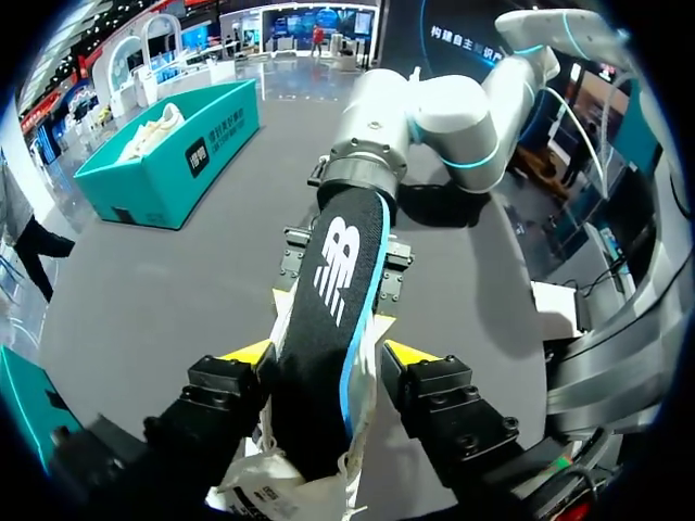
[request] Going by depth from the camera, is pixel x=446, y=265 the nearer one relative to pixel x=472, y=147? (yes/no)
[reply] No
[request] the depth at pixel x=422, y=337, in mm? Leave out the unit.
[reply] 251
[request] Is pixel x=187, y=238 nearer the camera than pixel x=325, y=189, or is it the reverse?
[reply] pixel x=325, y=189
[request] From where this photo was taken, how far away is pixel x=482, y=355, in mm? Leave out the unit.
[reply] 236
